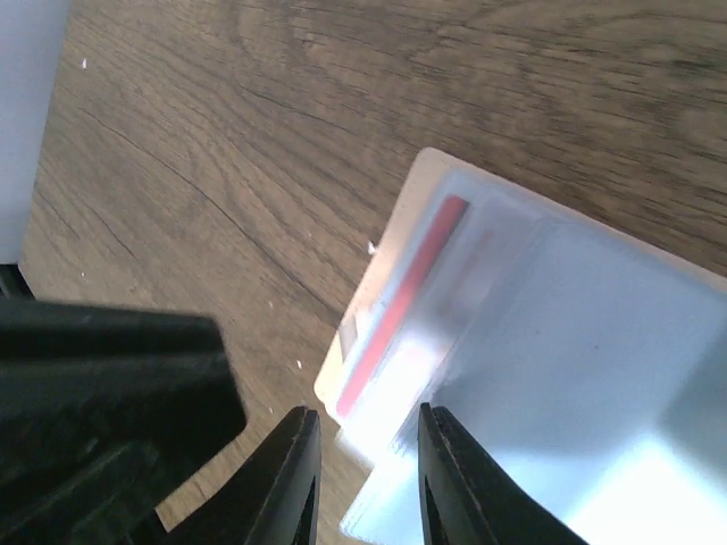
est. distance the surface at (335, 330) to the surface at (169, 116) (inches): 6.6
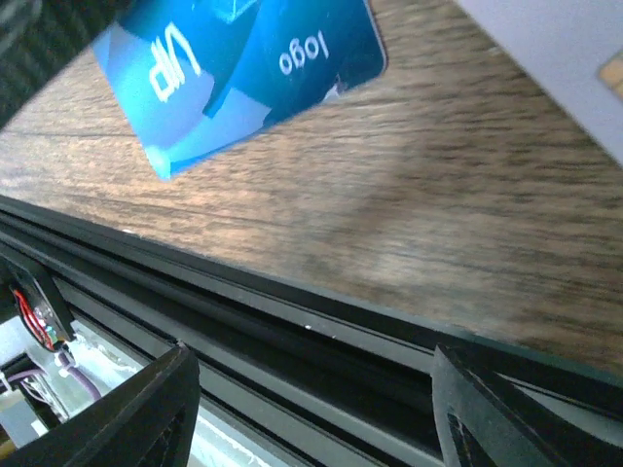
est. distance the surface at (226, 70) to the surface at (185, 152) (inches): 1.2
